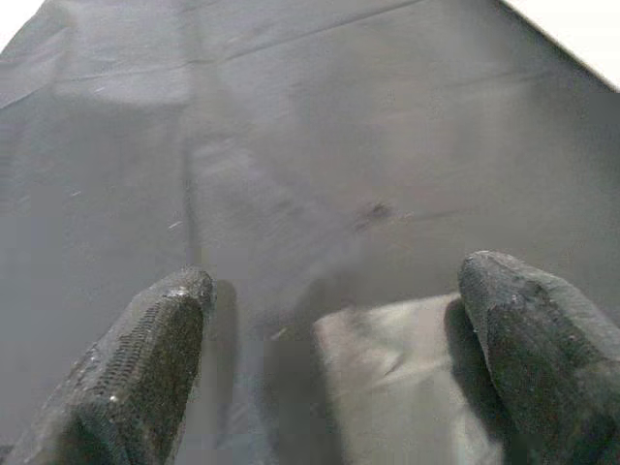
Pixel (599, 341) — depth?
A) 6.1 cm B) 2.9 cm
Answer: A)
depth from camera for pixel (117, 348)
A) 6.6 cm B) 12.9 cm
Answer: A)
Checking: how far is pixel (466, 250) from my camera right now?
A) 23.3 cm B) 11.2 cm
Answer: B)
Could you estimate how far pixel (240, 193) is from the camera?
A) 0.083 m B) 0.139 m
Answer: B)
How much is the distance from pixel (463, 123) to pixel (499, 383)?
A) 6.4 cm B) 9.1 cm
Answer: B)
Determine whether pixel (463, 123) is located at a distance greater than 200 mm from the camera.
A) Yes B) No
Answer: B)
